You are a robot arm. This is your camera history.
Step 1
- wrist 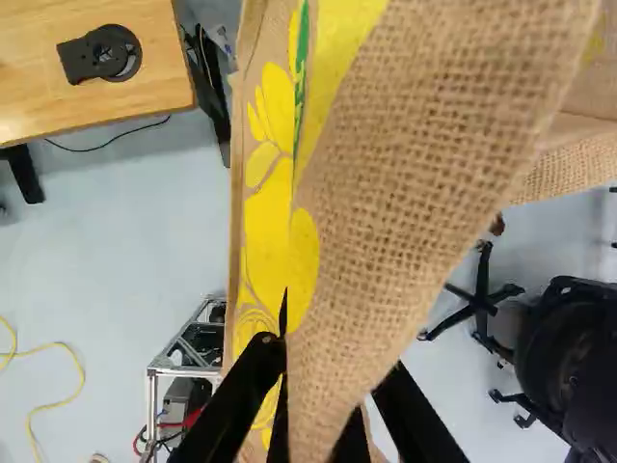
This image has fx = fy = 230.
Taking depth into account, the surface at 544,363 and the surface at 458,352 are 782 millimeters apart.
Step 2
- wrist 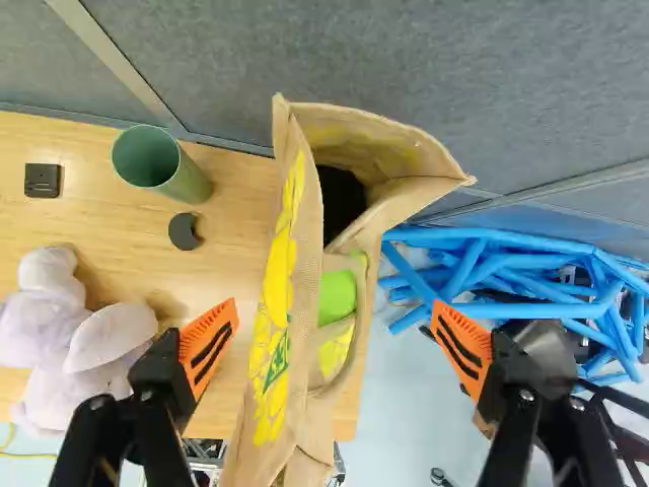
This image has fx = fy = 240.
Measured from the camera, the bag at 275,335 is 386 millimeters away.
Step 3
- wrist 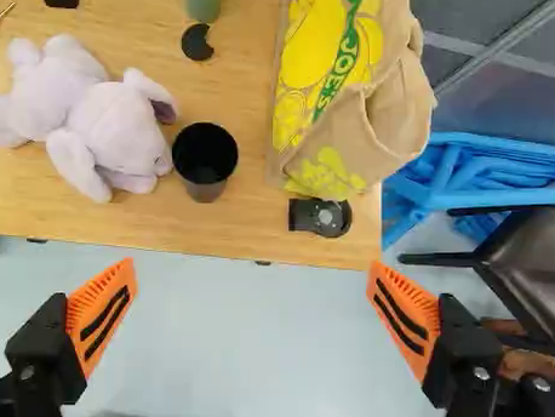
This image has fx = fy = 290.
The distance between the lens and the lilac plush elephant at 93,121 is 340 millimeters.
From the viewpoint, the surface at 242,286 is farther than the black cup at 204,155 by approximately 711 millimeters.
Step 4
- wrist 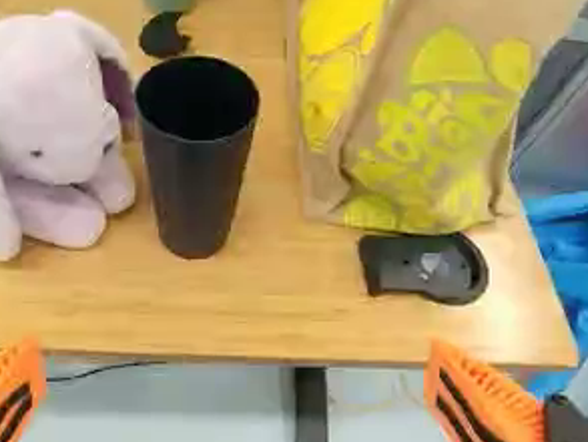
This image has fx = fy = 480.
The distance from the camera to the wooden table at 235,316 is 421 millimeters.
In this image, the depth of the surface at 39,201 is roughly 383 millimeters.
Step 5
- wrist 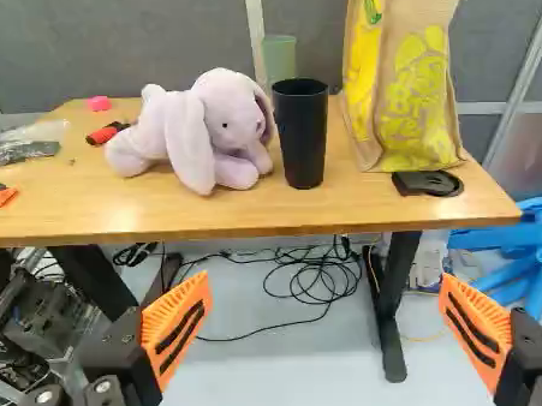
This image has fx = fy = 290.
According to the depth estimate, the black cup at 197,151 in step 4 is 314 millimeters from the camera.
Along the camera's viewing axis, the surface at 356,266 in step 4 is 478 millimeters out.
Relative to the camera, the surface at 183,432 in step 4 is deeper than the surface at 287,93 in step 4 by 371 millimeters.
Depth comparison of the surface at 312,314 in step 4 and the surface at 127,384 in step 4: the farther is the surface at 127,384 in step 4.
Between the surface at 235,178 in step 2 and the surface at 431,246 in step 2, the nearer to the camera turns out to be the surface at 235,178 in step 2.
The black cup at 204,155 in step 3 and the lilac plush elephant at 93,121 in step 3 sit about 174 millimeters from each other.
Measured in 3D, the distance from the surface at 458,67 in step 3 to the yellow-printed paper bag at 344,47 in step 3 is 721 millimeters.
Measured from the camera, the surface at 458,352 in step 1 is 1472 millimeters away.
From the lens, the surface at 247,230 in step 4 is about 477 millimeters away.
